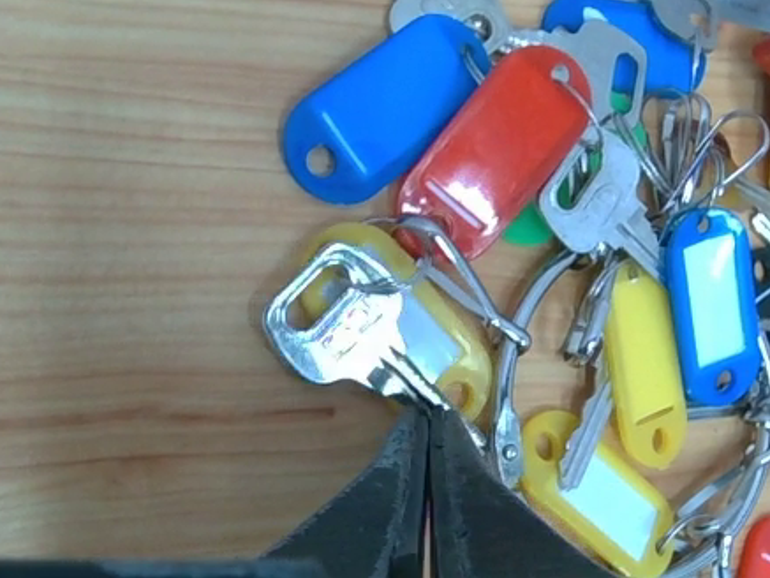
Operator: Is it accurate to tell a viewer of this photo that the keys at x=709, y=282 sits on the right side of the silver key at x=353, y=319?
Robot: Yes.
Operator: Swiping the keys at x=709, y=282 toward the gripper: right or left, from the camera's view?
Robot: Left.
